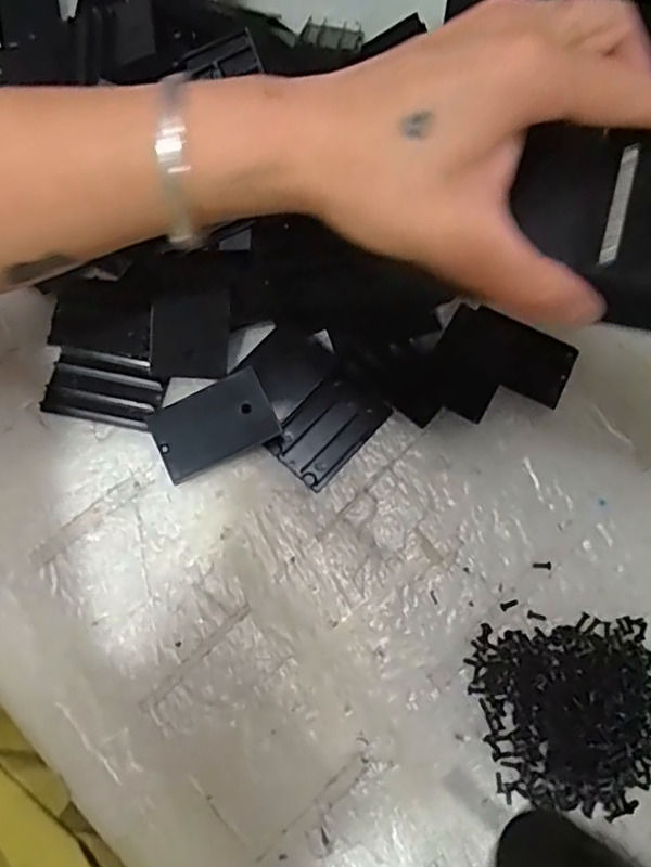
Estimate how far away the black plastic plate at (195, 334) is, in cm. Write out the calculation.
Opposite edges: (191, 293), (191, 379)
Physical size ≈ 4.1 cm
Size in pixels = 379 − 293 = 86 px
Focal length ≈ 660 px
Distance = focal length × physical size / size in pixels = 660 × 4.1 / 86 = 31.5 cm
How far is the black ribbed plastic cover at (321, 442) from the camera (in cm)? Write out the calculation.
Opposite edges: (369, 391), (292, 472)
Physical size ≈ 5.4 cm
Size in pixels = √((369 − 292)² + (472 − 391)²) = 112 px
Distance = focal length × physical size / size in pixels = 660 × 5.4 / 112 = 31.8 cm
